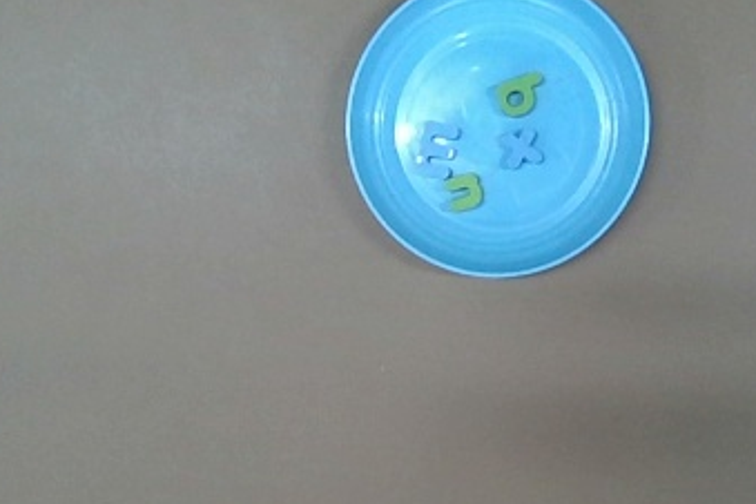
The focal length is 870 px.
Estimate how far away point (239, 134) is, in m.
0.60
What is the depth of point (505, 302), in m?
0.61
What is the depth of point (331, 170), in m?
0.60
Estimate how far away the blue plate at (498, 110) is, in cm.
57.5
